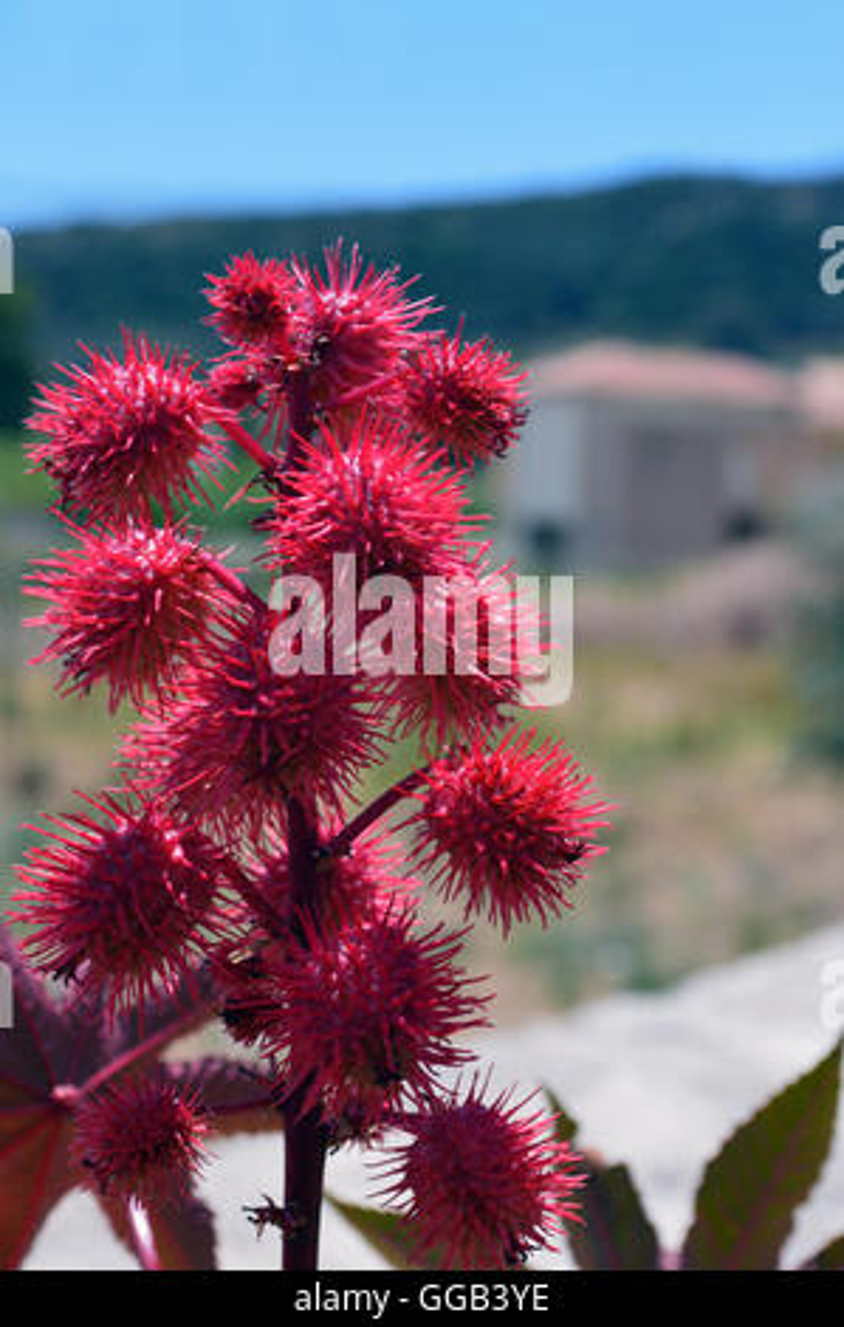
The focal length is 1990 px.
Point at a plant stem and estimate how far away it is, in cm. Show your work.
Position in the image: (300, 1125)
Opposite edges: (294, 797), (306, 1266)
Size in the image = sqrt((306 - 294)^2 + (1266 - 797)^2) = 469 px
Real size ≈ 6.6 cm
Distance from the camera = focal length * real size / size in the image = 1990 * 6.6 / 469 = 28.0 cm
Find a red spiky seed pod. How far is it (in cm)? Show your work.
Position in the image: (255, 735)
Opposite edges: (125, 760), (376, 712)
Size in the image = sqrt((376 - 125)^2 + (760 - 712)^2) = 256 px
Real size ≈ 3.3 cm
Distance from the camera = focal length * real size / size in the image = 1990 * 3.3 / 256 = 25.7 cm
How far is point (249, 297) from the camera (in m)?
0.274
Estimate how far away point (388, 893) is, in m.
0.292
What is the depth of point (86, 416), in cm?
26.8
